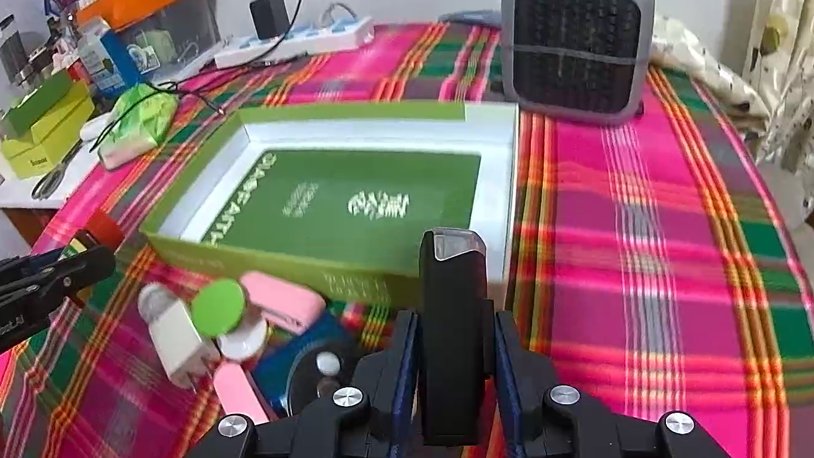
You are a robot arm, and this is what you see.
| the upright black case at (453, 332) width estimate (mm) | 21 |
| est. distance the upright black case at (453, 332) to the open green box at (354, 198) (mm) | 163 |
| more remote of the upright black case at (453, 332) and the open green box at (354, 198) | open green box |
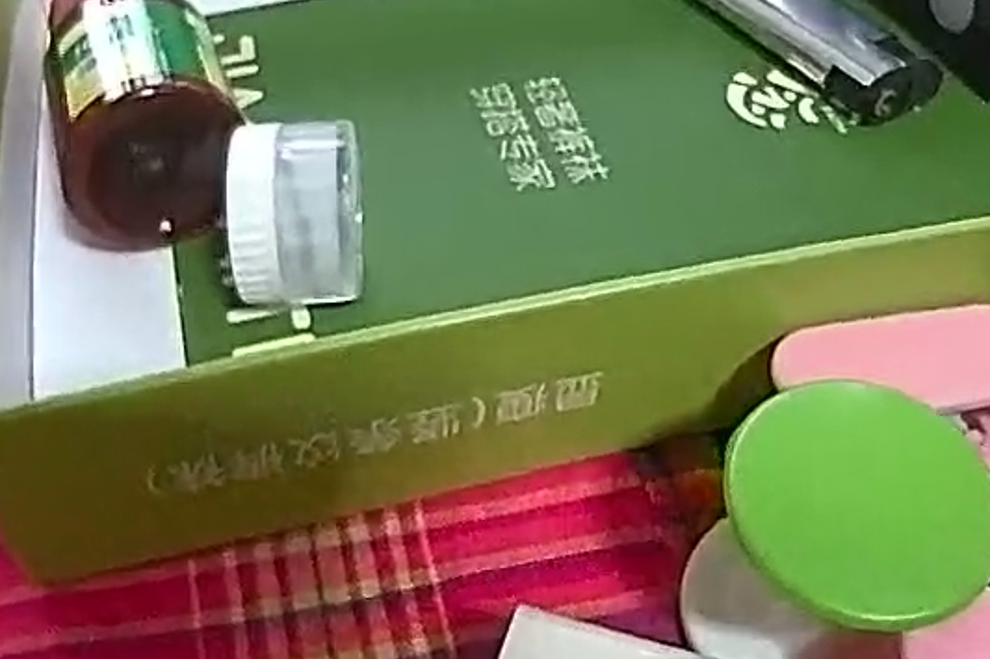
| est. distance the white-capped jar at (292, 214) to the black remote at (961, 10) (mm) | 147 |
| more remote of the white-capped jar at (292, 214) and the silver lighter at (775, 6) | silver lighter |
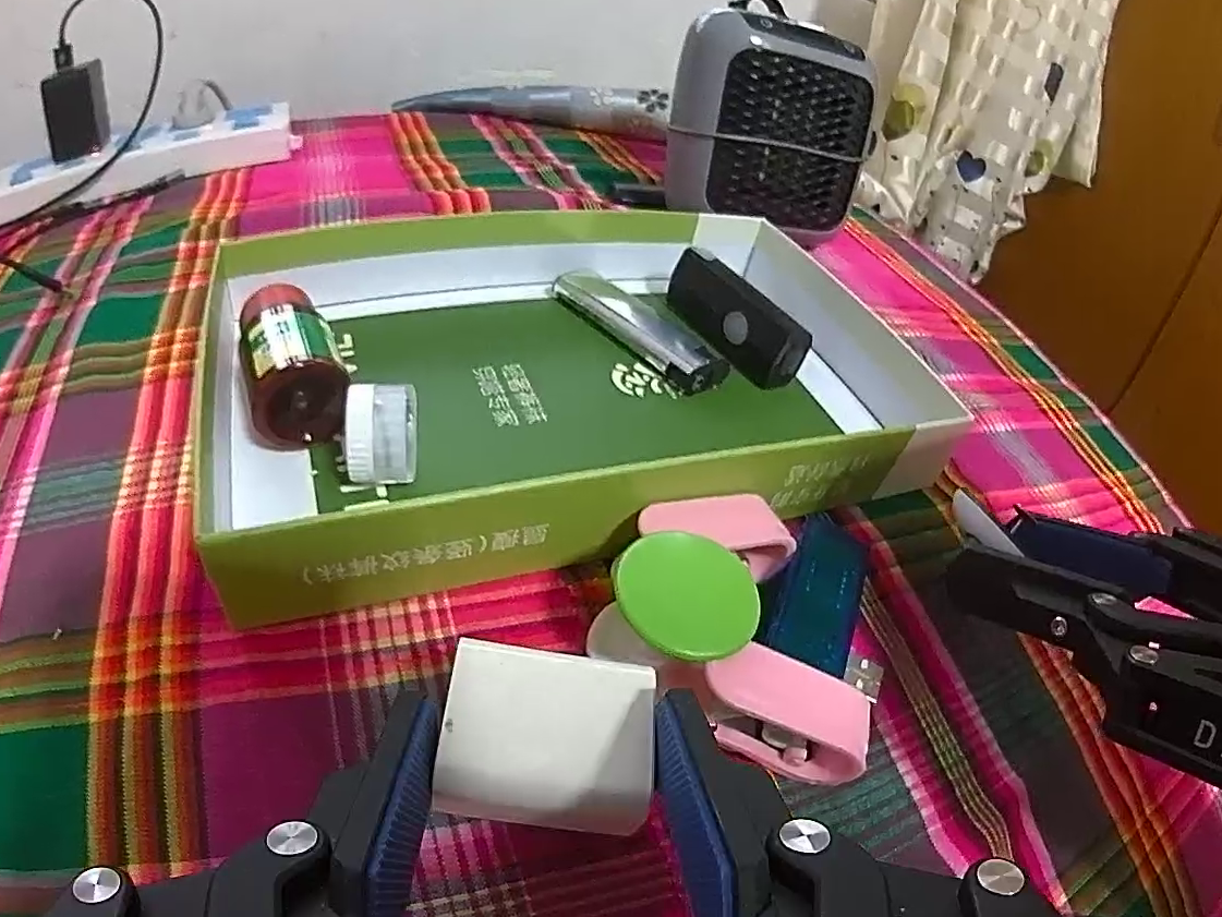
| est. distance the black case at (739, 318) to the small white jar at (382, 433) (mm) | 148 |
| more remote of the small white jar at (382, 433) and the black adapter at (75, 112) | black adapter |
